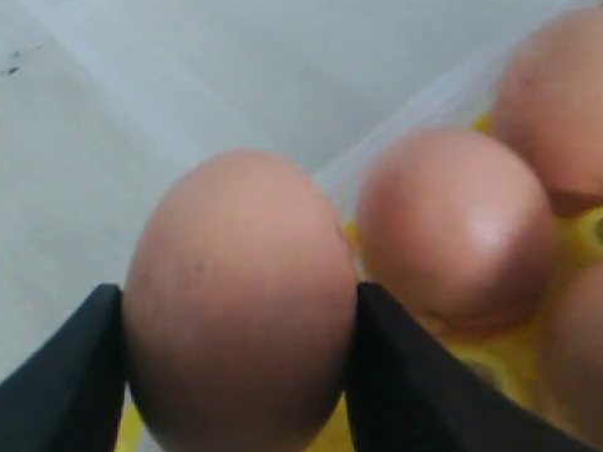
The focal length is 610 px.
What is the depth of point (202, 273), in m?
0.10
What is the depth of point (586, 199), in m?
0.14
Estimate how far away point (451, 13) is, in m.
0.27
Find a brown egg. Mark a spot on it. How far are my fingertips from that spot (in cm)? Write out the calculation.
Where the fingertips would meet: at (238, 328), depth ≈ 12.0 cm
Brown egg: at (238, 311), depth ≈ 9.4 cm
Forward = object depth − fingertip depth = 9.4 − 12.0 = -2.6 cm
Right of the fingertips ≈ 0.0 cm
Down from the fingertips ≈ -0.9 cm
Total distance = √(forward² + right² + down²) = √((-2.6)² + 0.0² + (-0.9)²) = 2.8 cm
